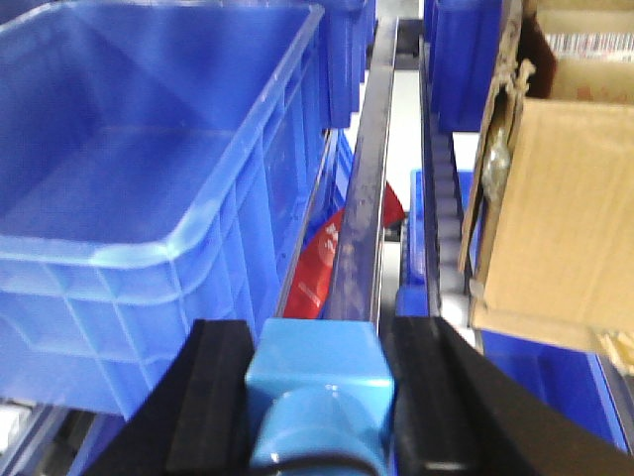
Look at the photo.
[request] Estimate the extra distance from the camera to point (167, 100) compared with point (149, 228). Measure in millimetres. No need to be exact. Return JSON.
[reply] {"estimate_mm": 139}
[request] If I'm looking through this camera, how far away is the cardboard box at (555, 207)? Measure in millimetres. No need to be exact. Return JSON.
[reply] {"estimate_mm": 311}
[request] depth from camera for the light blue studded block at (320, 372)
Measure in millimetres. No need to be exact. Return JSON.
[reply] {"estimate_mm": 93}
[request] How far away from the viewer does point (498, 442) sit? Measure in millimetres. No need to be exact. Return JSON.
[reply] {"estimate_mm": 71}
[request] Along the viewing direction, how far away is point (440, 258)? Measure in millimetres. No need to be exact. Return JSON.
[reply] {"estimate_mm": 481}
